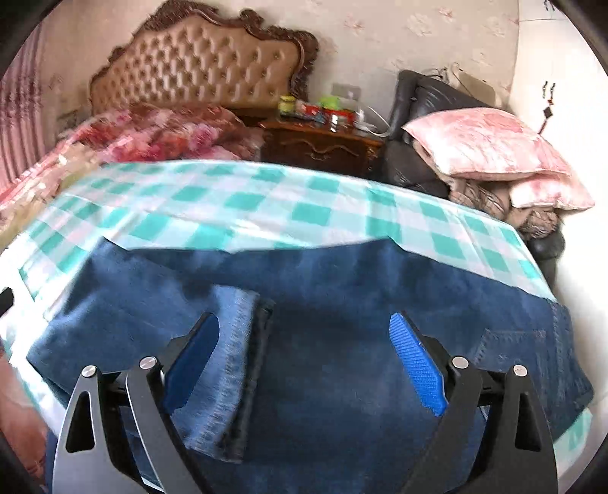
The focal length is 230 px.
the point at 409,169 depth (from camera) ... 65.8 centimetres
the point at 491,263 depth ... 30.2 centimetres
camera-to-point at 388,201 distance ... 41.0 centimetres
